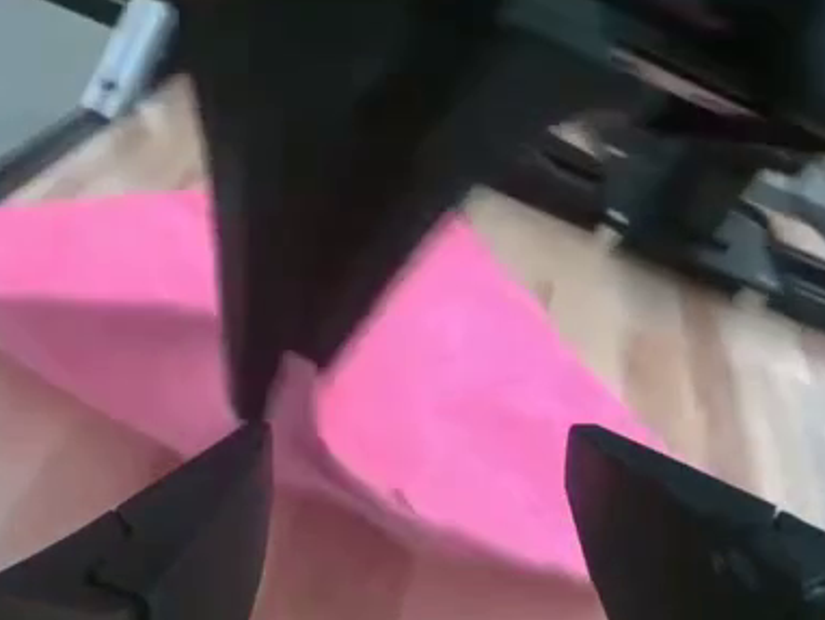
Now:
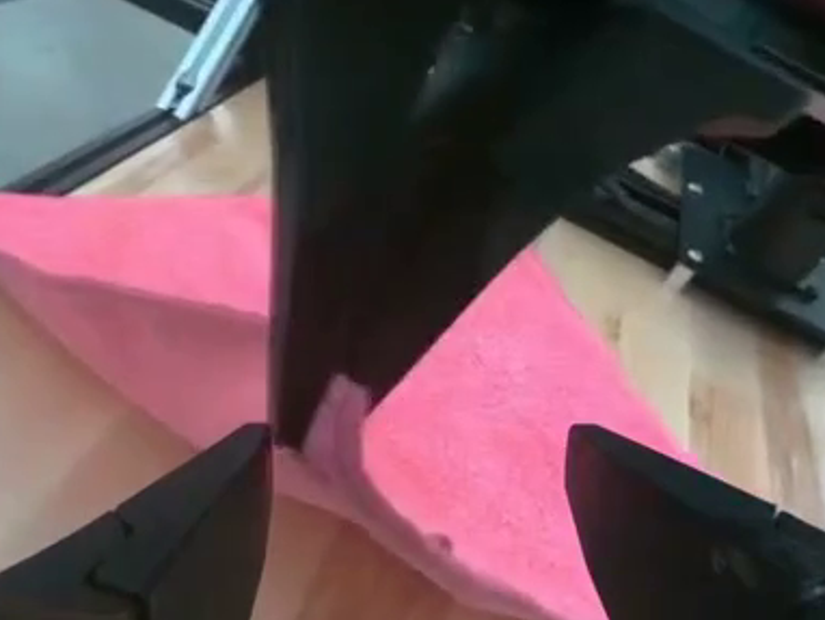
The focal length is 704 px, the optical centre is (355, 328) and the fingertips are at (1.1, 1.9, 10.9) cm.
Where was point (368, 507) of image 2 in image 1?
[331, 475]
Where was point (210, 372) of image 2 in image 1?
[162, 367]
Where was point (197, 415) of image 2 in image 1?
[155, 411]
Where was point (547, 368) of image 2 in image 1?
[484, 331]
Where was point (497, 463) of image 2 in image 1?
[449, 425]
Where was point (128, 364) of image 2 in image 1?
[80, 367]
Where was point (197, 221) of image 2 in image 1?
[136, 219]
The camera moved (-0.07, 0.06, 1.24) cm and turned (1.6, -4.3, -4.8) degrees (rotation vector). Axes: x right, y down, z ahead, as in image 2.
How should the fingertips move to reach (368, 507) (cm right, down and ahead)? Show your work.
Match in image 1: (331, 475)
Lens distortion: small
Corrected for the turn = (331, 475) rotated by (-1.6, 4.3, 4.8) degrees = (371, 495)
Parallax in y = 495 − 507 = -12 px
Pixels from centre = 495 − 328 = 167 px
Depth = (focal length × move down − pixels from centre × move ahead) / parallax = (704 × 0.06 − 167 × 1.24) / (-12) = (42.24 − 207.08) / (-12) = -164.84 / (-12) = 13.7 cm
Right of the camera = (x − centre x) × depth / focal length = (368 − 355) × 13.7 / 704 = 0.3 cm
Down from the camera = (y − centre y) × depth / focal length = (507 − 328) × 13.7 / 704 = 3.5 cm
Offset = (right, down, depth) − fingertips = (0.3, 3.5, 13.7) − (1.1, 1.9, 10.9) = (-0.8, 1.6, 2.8) cm
Is that point where the fingertips would close? no
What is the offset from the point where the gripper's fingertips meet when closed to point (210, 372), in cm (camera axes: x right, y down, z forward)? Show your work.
Match in image 1: (162, 367)
Lens distortion: small
Corrected for the turn = (162, 367) rotated by (-1.6, 4.3, 4.8) degrees = (214, 372)
Parallax in x = 214 − 210 = 4 px, too small to triangulate
Depth ≈ 24.7 cm
Right of the camera = (x − centre x) × depth / focal length = (210 − 355) × 24.7 / 704 = -5.1 cm
Down from the camera = (y − centre y) × depth / focal length = (372 − 328) × 24.7 / 704 = 1.5 cm
Offset = (right, down, depth) − fingertips = (-5.1, 1.5, 24.7) − (1.1, 1.9, 10.9) = (-6.2, -0.4, 13.8) cm
Is that point where the fingertips would close? no
